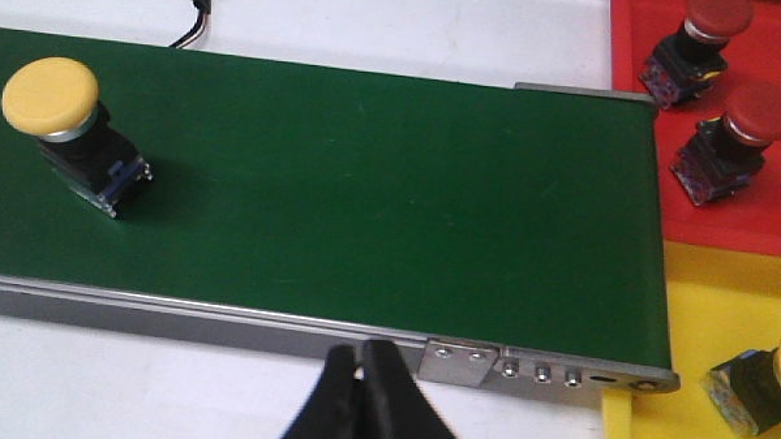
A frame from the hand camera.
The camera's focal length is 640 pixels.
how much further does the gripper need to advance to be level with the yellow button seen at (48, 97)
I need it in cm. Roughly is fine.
16 centimeters.
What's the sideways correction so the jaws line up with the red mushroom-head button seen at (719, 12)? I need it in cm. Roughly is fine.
20 centimeters to the right.
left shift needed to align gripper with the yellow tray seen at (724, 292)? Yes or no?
No.
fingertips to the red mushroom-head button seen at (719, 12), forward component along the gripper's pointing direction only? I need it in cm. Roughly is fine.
29 centimeters.
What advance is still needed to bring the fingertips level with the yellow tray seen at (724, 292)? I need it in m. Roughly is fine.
0.24 meters.
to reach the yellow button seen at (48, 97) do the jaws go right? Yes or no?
No.
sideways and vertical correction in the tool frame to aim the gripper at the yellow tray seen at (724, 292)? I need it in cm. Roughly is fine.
21 centimeters to the right, 10 centimeters down.
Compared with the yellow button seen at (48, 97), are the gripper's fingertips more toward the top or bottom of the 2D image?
Bottom.
